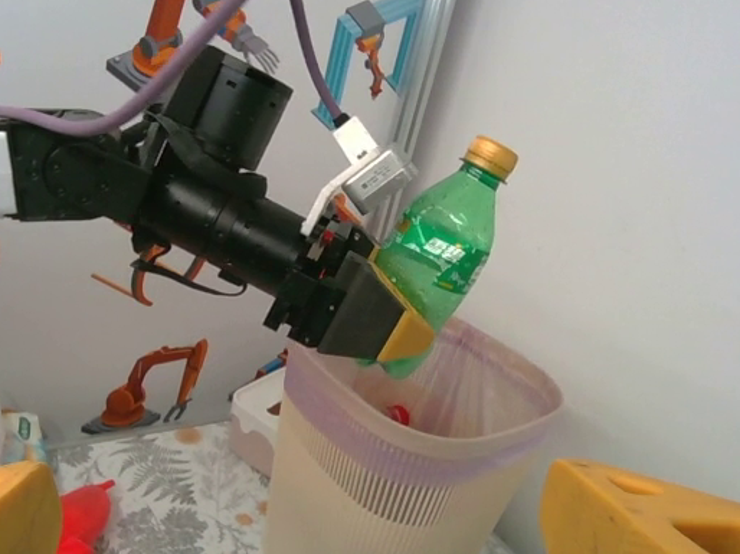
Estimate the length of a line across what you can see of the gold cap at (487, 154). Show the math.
Real size ~ 3.0 cm
Endpoints: (470, 144), (513, 169)
Size in pixels = sqrt((513 - 470)**2 + (169 - 144)**2) = 50 px
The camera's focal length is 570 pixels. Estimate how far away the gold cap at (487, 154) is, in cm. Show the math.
Depth = focal length * real size / size in pixels = 570 * 3.0 / 50 = 34.2 cm
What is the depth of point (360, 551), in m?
0.527
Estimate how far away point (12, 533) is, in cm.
8.0
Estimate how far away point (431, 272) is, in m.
0.345
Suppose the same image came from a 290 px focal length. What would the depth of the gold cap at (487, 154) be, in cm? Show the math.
Depth = focal length * real size / size in pixels = 290 * 3.0 / 50 = 17.4 cm
